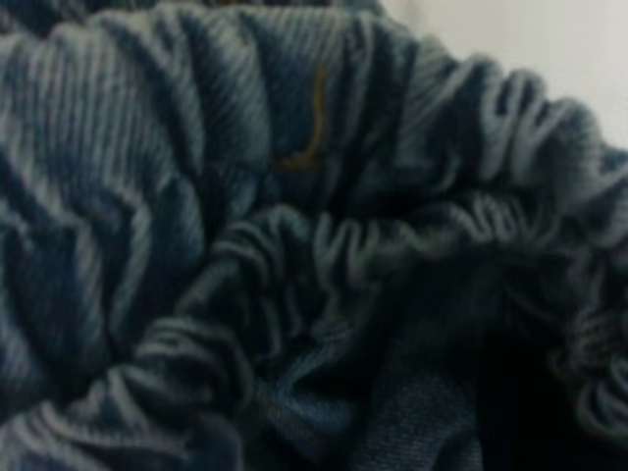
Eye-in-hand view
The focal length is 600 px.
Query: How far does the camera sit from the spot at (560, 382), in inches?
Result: 4.3 inches
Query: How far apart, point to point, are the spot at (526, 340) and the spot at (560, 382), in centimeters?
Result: 1.1 centimeters
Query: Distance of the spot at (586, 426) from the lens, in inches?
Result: 3.9 inches
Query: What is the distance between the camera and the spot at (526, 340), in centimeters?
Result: 11.8 centimeters
